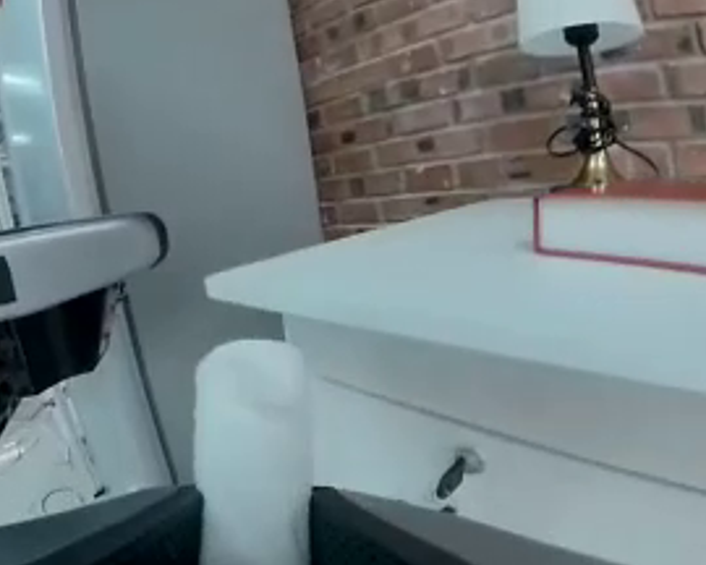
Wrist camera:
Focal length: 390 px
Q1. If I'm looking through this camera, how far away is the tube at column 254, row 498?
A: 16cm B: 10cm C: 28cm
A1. B: 10cm

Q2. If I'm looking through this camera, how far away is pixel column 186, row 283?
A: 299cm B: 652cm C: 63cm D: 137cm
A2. C: 63cm

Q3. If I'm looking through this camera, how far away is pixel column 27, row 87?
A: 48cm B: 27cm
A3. A: 48cm

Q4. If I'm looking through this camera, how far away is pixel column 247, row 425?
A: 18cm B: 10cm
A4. B: 10cm

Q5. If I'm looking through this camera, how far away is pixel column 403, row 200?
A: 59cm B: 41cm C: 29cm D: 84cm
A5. D: 84cm

